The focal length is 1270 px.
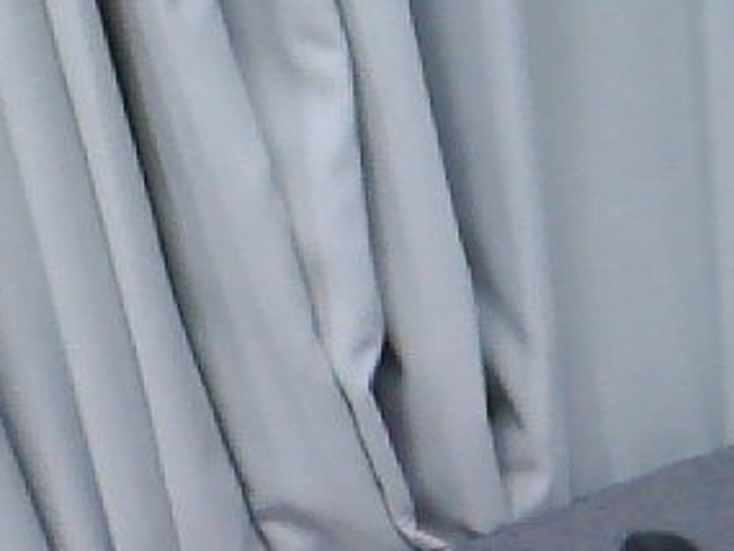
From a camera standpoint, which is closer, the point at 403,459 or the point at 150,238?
the point at 150,238

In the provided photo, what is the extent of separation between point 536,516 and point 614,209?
185mm

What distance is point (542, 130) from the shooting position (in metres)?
0.721

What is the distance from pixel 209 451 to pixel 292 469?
0.168 ft

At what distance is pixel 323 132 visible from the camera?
0.616 metres

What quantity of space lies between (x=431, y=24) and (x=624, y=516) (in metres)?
0.305

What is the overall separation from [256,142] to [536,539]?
0.294m

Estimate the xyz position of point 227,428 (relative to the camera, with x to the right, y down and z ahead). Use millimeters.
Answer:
(-75, 82, 678)

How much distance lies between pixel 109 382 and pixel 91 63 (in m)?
0.160

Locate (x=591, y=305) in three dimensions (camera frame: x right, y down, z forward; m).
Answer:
(0.132, 0.017, 0.771)

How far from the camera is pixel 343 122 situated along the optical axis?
0.619 metres

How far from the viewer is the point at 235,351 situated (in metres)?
0.651

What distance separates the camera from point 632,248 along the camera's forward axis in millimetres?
766

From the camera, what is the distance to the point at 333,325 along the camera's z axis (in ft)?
2.122

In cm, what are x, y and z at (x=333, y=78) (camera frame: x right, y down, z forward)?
(-1.6, -9.5, 61.3)

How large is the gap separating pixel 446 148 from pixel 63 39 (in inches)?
8.91

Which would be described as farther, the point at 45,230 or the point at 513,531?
the point at 513,531

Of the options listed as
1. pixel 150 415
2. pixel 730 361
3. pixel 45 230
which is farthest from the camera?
pixel 730 361

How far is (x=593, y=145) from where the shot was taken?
739 mm

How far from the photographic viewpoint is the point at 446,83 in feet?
2.214

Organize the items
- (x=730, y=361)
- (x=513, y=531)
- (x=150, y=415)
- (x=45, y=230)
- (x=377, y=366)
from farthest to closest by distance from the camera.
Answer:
(x=730, y=361) → (x=513, y=531) → (x=377, y=366) → (x=150, y=415) → (x=45, y=230)

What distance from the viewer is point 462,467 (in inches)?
28.48

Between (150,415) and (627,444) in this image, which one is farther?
(627,444)
